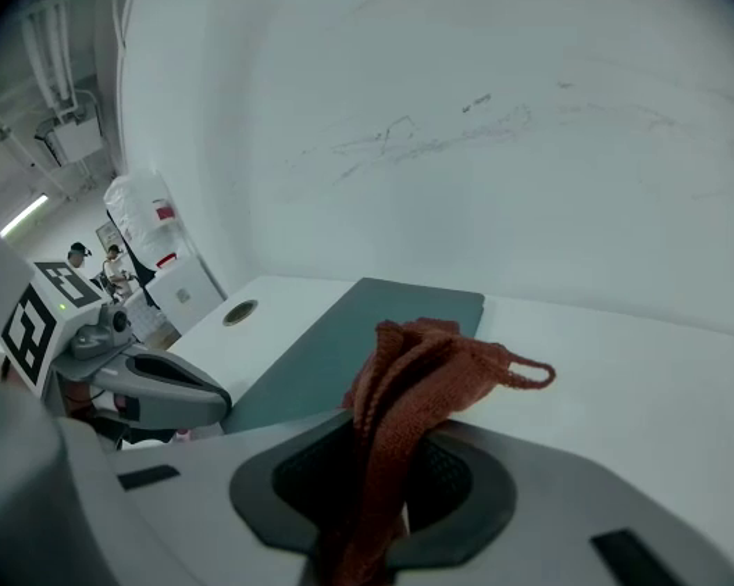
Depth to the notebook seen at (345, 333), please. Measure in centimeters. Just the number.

19.4

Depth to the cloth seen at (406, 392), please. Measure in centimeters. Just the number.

8.0

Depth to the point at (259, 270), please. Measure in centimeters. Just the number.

52.1

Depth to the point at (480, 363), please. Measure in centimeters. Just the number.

7.9

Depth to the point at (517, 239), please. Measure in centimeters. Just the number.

16.1

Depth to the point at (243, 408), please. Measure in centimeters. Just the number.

14.6

